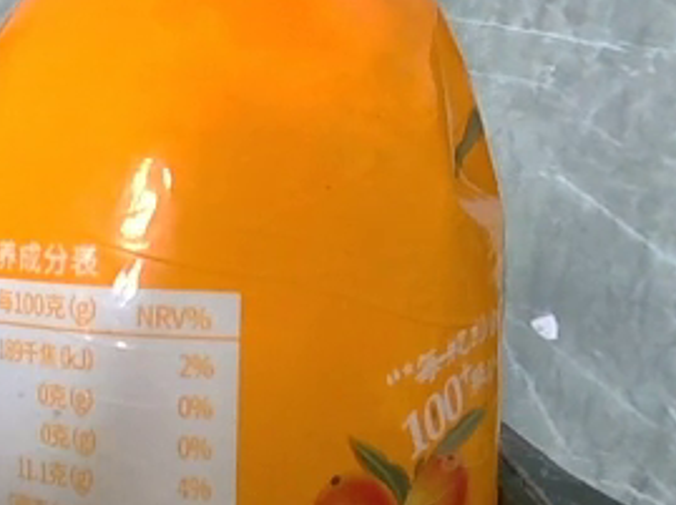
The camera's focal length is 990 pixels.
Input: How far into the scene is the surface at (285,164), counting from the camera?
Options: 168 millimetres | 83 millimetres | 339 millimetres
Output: 83 millimetres
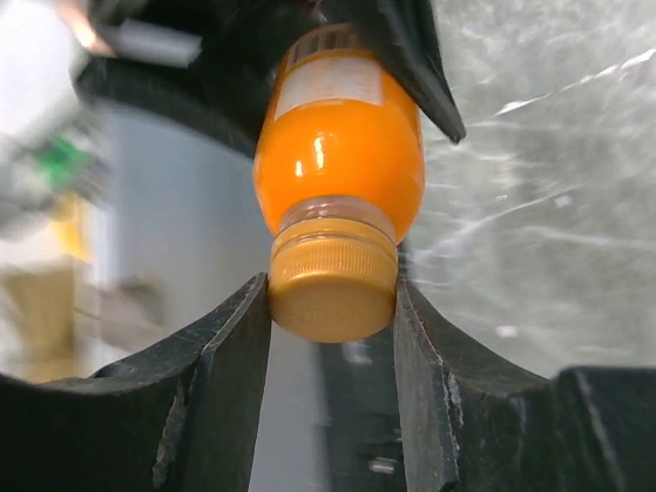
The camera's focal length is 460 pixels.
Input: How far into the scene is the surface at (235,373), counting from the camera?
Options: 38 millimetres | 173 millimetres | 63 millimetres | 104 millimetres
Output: 104 millimetres
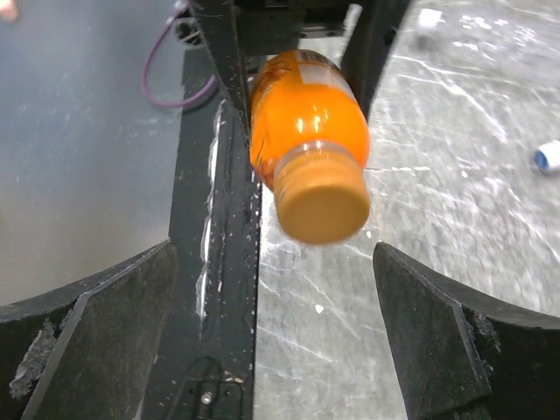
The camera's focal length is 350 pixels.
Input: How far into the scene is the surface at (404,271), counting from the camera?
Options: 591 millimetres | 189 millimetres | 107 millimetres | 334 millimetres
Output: 107 millimetres
